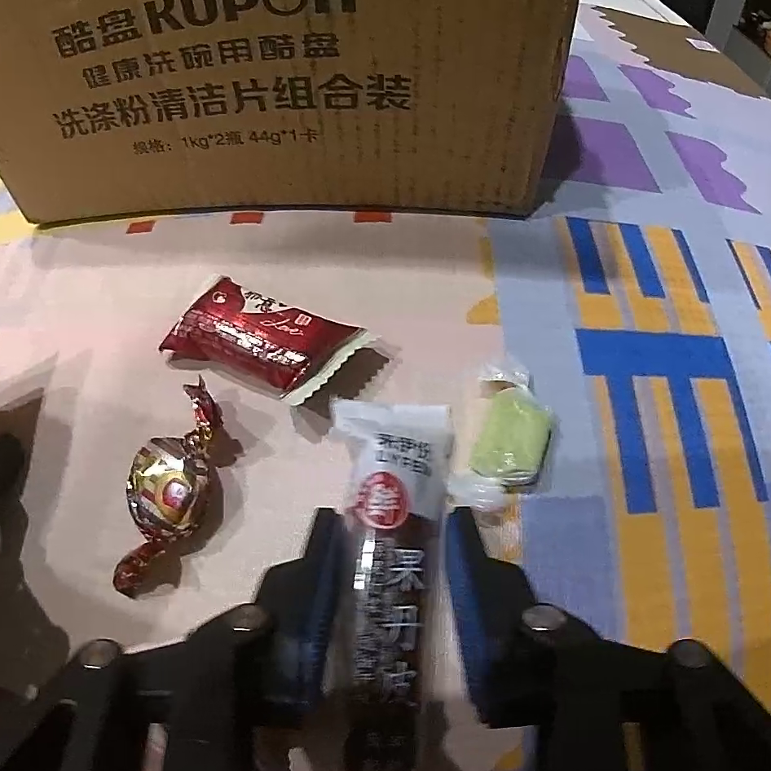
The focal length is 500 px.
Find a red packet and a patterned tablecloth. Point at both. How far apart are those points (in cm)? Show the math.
Red packet: pixel (263, 336), depth ~ 13.7 cm
Patterned tablecloth: pixel (712, 398), depth ~ 14.6 cm
Difference in the image plane ~ 14.5 cm
Depth difference = 14.6 - 13.7 = 0.9 cm
Straight-line distance = sqrt(difference in the image plane**2 + depth difference**2) = sqrt(14.5**2 + 0.9**2) = 14.5 cm
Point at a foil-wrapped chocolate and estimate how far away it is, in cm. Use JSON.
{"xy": [169, 487], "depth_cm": 11.7}
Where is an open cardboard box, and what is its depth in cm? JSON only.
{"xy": [263, 30], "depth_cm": 11.7}
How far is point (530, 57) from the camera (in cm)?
12.0
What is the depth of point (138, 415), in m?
0.146
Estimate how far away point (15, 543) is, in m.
0.123
